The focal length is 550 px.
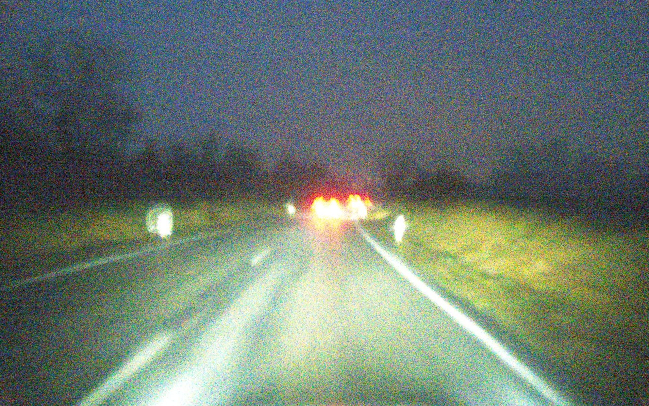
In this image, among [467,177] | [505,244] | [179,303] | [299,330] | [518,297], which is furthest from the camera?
[467,177]

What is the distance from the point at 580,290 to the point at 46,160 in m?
23.0

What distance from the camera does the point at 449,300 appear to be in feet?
28.8

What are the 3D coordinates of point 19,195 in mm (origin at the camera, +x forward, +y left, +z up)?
(19877, 10995, 262)

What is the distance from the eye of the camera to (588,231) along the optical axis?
15276 mm

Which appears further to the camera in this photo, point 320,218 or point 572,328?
point 320,218

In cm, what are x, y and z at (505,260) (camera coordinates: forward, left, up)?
(1469, -486, -146)

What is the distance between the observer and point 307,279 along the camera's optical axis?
10.8 metres

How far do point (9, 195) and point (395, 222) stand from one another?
14.3m

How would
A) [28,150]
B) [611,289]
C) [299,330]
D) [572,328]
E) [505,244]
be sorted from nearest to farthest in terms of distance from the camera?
[299,330] → [572,328] → [611,289] → [505,244] → [28,150]

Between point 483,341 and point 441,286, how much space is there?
12.6ft

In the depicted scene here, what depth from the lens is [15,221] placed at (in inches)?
723

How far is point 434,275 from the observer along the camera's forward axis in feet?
39.5

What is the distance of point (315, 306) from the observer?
7981mm

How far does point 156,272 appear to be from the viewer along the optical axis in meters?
11.7

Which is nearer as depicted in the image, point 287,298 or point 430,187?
point 287,298

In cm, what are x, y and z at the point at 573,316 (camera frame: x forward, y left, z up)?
(786, -358, -155)

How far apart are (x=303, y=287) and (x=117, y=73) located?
28.0 metres

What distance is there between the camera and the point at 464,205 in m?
29.9

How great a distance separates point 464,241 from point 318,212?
23949mm

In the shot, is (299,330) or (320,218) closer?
(299,330)

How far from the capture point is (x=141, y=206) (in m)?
31.6

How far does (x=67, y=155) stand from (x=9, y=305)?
92.5 feet
